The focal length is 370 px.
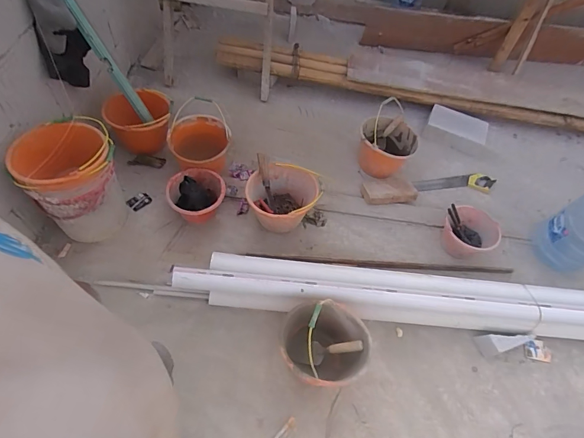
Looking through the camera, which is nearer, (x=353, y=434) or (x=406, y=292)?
(x=353, y=434)

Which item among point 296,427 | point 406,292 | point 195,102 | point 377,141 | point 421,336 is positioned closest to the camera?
point 296,427

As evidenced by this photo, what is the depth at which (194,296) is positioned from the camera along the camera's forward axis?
5.315 feet

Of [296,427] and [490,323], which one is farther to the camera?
[490,323]

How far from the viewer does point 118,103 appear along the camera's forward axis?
6.589 feet

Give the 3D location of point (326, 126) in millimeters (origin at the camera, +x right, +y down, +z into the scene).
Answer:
(253, -673, 2689)

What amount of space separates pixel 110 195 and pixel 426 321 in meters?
1.49

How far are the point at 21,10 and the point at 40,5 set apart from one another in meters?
0.08

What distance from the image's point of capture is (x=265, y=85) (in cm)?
280.7

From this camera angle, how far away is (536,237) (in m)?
1.91

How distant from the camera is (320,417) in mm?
1391

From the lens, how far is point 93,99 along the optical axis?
6.420 ft

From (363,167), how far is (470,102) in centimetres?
107.3

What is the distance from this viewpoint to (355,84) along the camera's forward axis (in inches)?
107.48

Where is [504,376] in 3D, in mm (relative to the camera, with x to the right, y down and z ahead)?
(923, 683, 1612)

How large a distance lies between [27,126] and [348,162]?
1579mm

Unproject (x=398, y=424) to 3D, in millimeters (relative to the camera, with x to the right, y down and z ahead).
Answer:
(405, 781, 1408)

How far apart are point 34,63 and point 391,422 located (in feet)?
6.87

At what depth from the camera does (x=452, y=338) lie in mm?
1651

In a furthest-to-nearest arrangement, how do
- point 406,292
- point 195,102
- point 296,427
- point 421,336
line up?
1. point 195,102
2. point 421,336
3. point 406,292
4. point 296,427

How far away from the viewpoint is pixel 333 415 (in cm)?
139.6

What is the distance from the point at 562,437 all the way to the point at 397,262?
94.1cm
